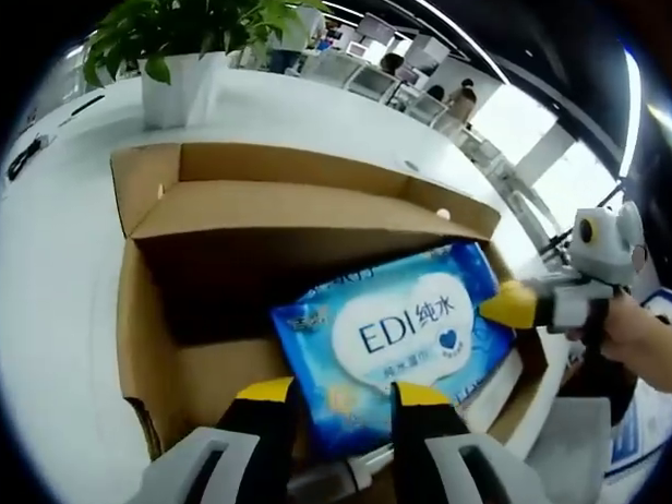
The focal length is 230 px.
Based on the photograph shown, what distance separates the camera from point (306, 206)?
0.151 meters

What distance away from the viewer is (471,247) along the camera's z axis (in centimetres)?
17.0

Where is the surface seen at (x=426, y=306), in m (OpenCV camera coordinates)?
(0.061, 0.036, 0.145)

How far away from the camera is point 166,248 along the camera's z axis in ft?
0.264

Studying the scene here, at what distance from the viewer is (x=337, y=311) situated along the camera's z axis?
0.450 feet

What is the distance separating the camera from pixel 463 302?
153mm

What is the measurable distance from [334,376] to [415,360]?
0.051m

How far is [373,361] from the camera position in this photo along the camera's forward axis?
0.399 ft

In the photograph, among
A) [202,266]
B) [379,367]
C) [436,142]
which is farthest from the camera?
[436,142]

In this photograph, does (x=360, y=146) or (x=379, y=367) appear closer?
(x=379, y=367)

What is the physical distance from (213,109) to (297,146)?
19.9 centimetres

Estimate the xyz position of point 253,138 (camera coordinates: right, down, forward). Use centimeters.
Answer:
(-12.5, -17.4, 30.5)

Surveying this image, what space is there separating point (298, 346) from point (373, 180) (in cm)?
23.6

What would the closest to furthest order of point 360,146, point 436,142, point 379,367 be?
point 379,367 → point 360,146 → point 436,142

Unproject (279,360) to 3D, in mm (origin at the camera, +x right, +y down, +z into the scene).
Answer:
(-40, 76, 147)

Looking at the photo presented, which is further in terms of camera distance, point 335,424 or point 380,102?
point 380,102

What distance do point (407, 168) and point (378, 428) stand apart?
1.498 feet

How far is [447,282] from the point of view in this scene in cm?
15.9

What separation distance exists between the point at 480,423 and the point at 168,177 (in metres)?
0.294

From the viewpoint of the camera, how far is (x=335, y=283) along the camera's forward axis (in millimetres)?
146

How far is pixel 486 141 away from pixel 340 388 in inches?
208.39

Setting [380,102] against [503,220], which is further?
[380,102]

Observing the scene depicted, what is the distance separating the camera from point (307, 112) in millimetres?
437
